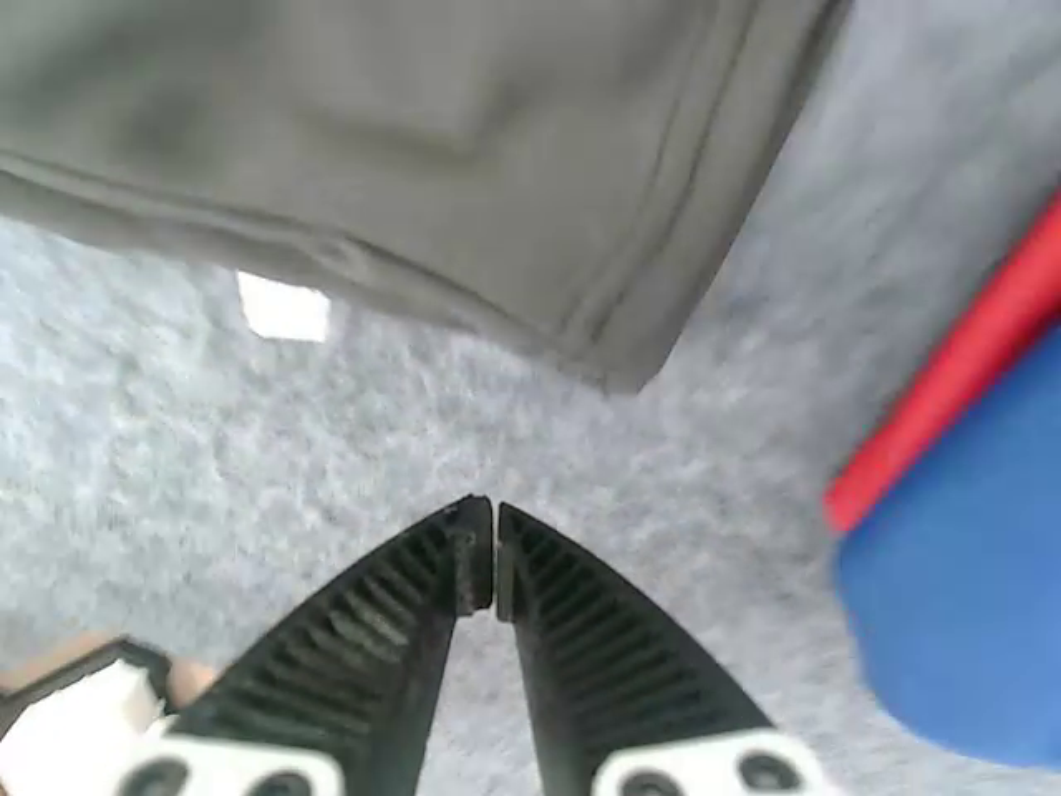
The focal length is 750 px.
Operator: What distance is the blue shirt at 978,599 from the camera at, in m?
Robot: 0.132
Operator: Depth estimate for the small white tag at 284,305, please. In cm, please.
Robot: 17.1
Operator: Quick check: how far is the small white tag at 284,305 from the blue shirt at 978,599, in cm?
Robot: 15.2
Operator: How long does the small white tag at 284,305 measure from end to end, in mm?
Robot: 20
